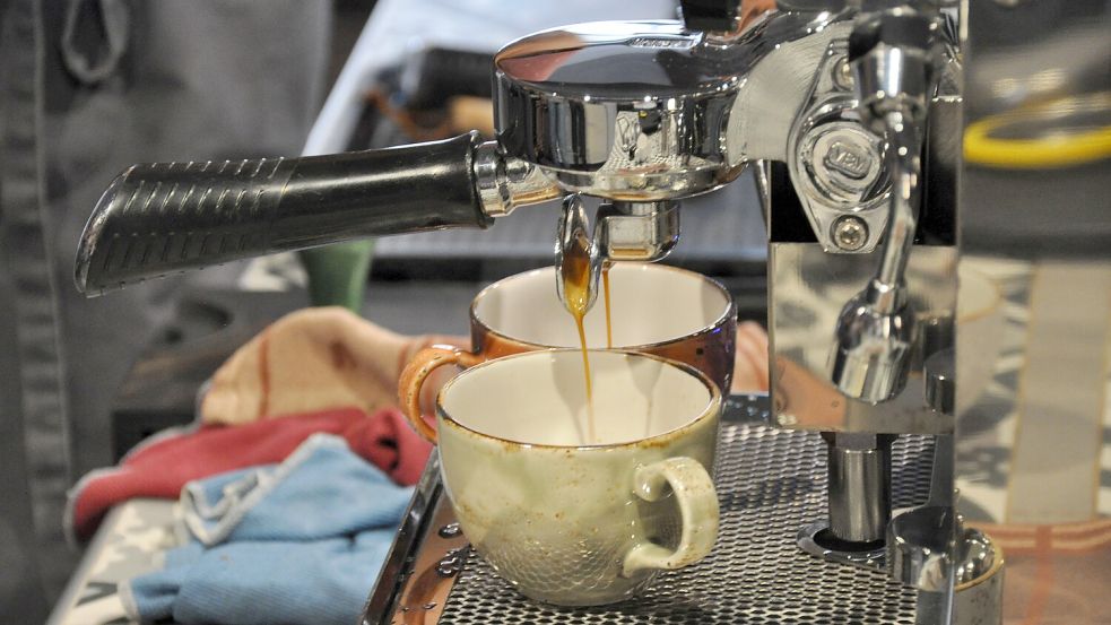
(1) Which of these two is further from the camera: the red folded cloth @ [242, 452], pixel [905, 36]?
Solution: the red folded cloth @ [242, 452]
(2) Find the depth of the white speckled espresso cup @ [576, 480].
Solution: approximately 59.7 cm
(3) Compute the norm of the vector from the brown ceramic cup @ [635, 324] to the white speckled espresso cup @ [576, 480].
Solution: approximately 14.2 cm
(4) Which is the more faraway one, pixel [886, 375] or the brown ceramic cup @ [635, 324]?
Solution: the brown ceramic cup @ [635, 324]
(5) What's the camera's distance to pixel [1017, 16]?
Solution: approximately 54.9 cm
